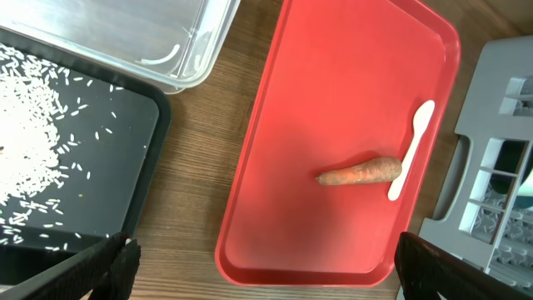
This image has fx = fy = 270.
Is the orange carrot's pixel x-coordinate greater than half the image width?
yes
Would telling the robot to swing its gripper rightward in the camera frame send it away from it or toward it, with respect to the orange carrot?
toward it
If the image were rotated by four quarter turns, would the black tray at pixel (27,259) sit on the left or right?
left
